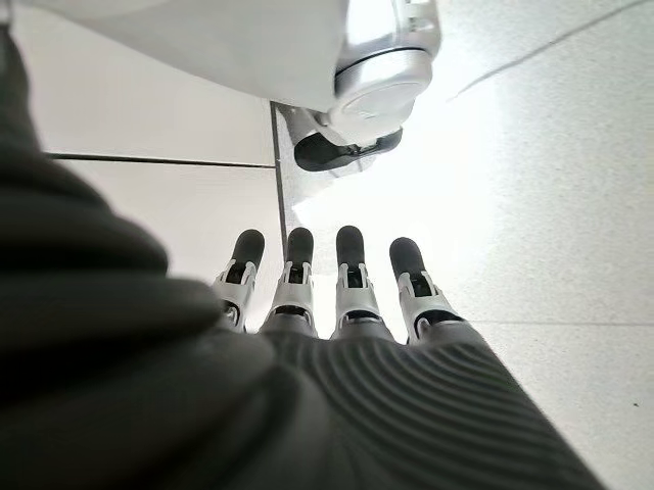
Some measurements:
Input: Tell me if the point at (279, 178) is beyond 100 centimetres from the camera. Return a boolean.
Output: False
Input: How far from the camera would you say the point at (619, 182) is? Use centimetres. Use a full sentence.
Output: The point at (619, 182) has a depth from the camera of 45.7 centimetres.
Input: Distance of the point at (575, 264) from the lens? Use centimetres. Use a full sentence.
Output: The point at (575, 264) sits 49.8 centimetres from the camera.
